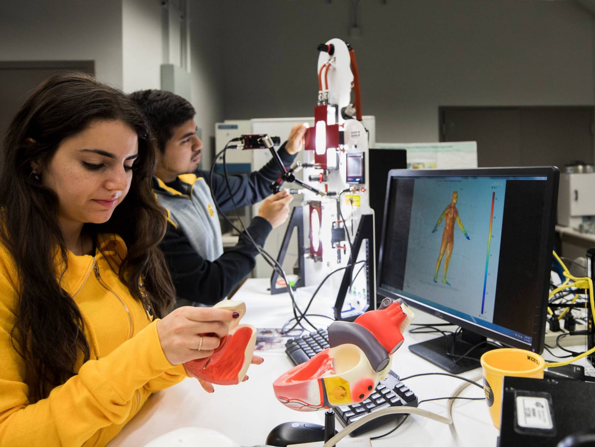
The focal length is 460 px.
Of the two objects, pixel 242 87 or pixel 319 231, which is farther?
pixel 242 87

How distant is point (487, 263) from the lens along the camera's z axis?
1.01 metres

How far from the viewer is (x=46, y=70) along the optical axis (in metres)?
2.89

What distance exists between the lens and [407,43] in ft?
16.9

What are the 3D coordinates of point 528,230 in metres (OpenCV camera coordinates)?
(0.47, 0.01, 0.92)

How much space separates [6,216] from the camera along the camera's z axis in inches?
33.6

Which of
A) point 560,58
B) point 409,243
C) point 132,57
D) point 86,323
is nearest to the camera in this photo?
point 86,323

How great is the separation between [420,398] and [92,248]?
31.3 inches

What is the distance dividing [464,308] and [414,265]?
0.20 meters

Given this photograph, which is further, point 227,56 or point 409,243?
point 227,56

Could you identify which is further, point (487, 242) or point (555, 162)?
point (555, 162)

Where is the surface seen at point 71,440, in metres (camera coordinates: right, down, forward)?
(-0.34, 0.33, 0.73)

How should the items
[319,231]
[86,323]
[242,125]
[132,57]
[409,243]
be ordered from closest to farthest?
1. [86,323]
2. [409,243]
3. [319,231]
4. [132,57]
5. [242,125]

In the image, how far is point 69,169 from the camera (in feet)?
2.89

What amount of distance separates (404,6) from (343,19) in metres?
0.71

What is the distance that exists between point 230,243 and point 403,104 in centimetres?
274

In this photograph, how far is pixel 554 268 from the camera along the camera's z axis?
1463 mm

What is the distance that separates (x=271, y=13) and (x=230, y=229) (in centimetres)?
259

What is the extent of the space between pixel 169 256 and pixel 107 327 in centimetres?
61

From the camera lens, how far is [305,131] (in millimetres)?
1933

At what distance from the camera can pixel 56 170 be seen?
885 mm

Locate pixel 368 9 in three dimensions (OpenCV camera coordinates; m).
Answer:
(0.81, -2.44, 5.11)

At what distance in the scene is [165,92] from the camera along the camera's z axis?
5.53ft
